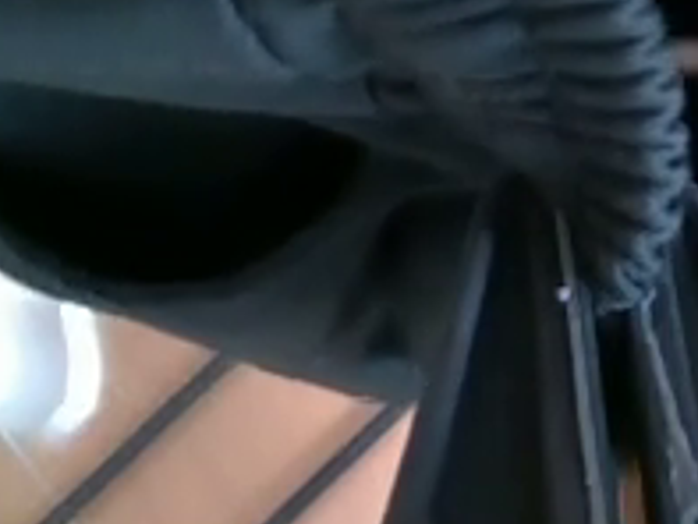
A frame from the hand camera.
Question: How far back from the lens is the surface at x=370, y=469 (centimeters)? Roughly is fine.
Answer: 117cm

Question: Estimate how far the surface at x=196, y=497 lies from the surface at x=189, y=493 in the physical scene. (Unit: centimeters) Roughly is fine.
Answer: 1cm

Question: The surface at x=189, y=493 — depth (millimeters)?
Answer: 1209mm

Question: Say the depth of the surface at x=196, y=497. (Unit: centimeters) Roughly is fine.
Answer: 121cm

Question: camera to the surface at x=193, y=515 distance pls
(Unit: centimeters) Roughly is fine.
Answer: 120cm

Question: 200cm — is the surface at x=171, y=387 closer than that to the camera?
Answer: yes

